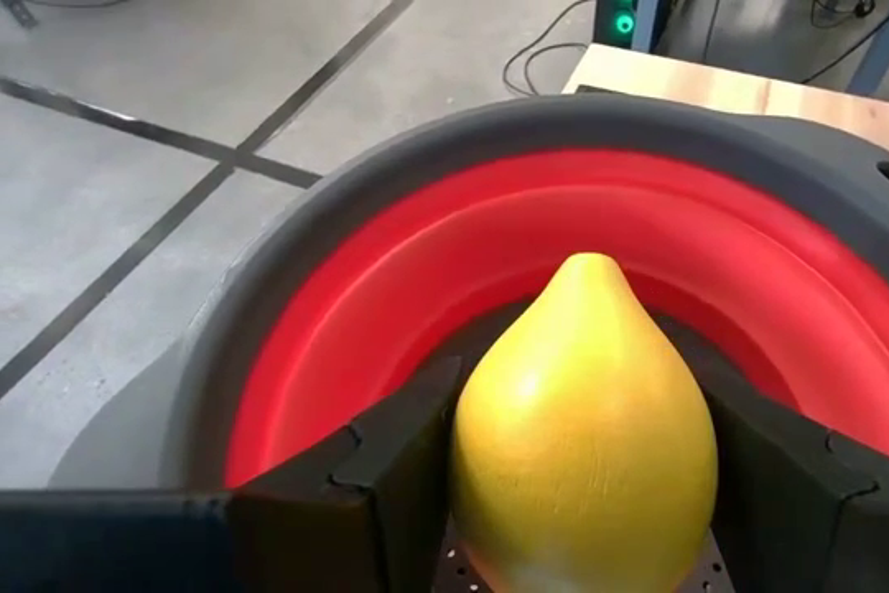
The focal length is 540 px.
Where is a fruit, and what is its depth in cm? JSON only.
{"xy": [581, 483], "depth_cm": 7.6}
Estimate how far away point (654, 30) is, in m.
1.39
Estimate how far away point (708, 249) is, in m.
0.17
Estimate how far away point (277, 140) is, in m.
1.79
